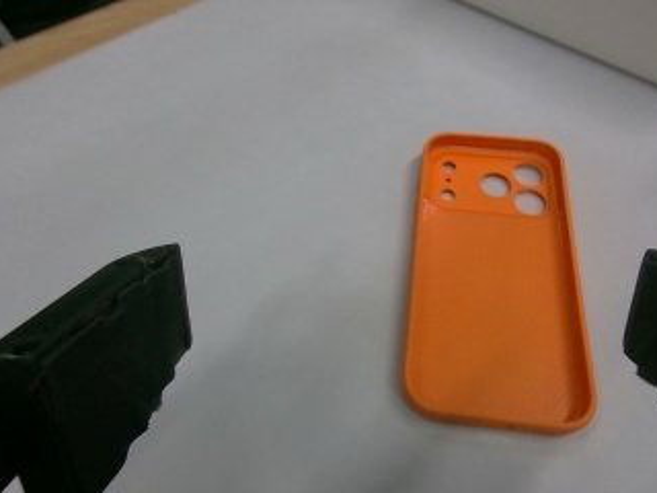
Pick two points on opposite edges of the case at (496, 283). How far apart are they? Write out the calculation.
True span ~ 7.7 cm
Opposite edges: (411, 283), (580, 283)
Apparent span = 580 - 411 = 169 px
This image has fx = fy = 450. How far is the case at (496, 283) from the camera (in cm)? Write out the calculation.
Distance = focal length * true span / apparent span = 450 * 7.7 / 169 = 20.5 cm
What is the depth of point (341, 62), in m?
0.32
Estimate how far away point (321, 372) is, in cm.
18.9
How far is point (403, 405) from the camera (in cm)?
18.1
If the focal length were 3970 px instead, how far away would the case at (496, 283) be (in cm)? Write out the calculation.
Distance = focal length * true span / apparent span = 3970 * 7.7 / 169 = 180.9 cm
